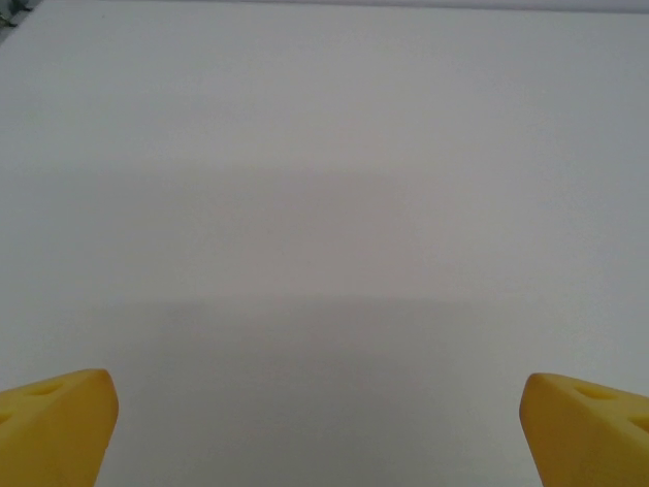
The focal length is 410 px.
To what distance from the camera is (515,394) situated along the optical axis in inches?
6.62

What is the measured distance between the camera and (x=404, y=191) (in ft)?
0.771

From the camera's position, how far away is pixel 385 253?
209mm

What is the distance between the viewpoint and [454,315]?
0.189 meters

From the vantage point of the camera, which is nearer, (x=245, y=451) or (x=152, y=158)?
(x=245, y=451)

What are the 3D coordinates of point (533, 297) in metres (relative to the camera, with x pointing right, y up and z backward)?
(0.101, -0.026, -0.196)

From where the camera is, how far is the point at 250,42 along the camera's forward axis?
0.328 metres

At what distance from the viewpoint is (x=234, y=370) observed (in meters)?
0.170

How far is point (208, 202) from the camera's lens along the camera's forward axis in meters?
0.225

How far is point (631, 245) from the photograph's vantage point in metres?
0.217

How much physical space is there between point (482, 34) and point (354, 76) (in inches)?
5.35

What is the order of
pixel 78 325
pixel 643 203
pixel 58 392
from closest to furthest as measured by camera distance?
1. pixel 58 392
2. pixel 78 325
3. pixel 643 203

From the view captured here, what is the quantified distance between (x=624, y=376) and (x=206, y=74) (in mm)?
310

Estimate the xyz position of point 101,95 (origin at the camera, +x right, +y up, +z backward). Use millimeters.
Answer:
(-157, 104, -280)

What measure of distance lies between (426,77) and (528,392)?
10.57 inches

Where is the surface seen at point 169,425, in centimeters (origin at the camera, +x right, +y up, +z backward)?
(-6.1, -7.1, -15.6)

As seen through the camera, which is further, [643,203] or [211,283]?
[643,203]

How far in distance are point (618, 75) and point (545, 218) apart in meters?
0.183

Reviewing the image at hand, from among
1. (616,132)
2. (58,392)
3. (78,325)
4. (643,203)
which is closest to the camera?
(58,392)

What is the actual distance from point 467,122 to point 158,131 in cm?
20.6

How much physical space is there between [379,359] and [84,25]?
0.366m

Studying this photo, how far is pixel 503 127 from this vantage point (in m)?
0.274

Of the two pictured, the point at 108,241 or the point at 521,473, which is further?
the point at 108,241
